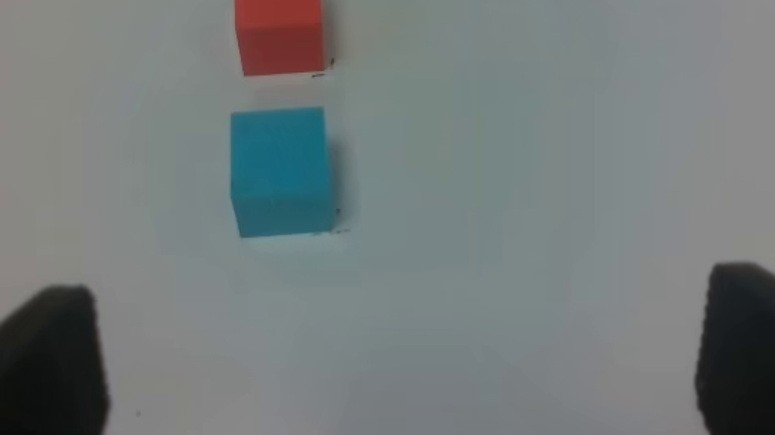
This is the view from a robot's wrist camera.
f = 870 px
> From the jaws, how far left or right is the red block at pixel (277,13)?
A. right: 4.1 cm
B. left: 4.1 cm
B
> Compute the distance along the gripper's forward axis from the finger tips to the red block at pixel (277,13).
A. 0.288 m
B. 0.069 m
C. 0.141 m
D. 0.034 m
A
